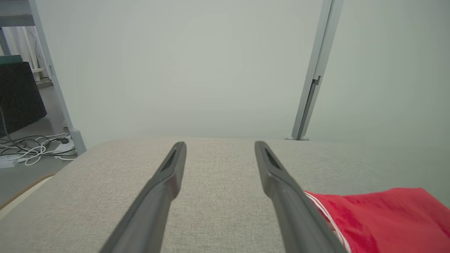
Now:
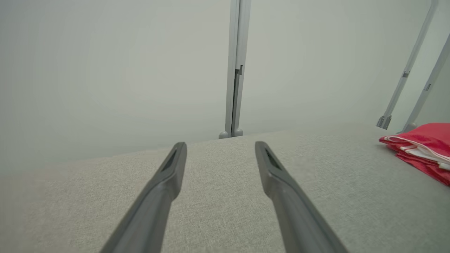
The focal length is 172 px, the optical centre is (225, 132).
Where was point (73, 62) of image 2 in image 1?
[184, 64]
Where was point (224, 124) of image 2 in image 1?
[291, 130]
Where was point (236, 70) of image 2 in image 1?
[313, 80]
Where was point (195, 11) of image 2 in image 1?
[285, 27]
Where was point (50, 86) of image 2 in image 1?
[165, 81]
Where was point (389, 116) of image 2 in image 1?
out of view
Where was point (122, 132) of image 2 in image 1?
[206, 123]
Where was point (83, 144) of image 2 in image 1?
[176, 127]
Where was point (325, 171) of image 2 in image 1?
[401, 183]
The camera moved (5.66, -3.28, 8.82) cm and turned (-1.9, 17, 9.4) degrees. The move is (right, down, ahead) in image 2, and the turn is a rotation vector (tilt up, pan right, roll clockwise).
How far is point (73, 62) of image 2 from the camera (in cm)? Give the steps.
Same point in image 1: (184, 64)
Lens distortion: too large to triangulate
Depth by eye ≈ 46.1 cm
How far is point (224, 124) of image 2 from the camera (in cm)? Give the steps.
Same point in image 1: (291, 130)
Lens distortion: small
With the camera's turn undone = (291, 130) rotated by (1.9, -17, -9.4) degrees = (236, 119)
Shift in x = 236 − 224 = 12 px
Pixels from centre = 236 − 225 = 11 px
Depth = (focal length × move right − pixels from centre × move ahead) ÷ shift = (172 × 5.66 − 11 × 8.82) ÷ 12 = (973.52 − 97.02) ÷ 12 = 876.5 ÷ 12 = 73.0 cm
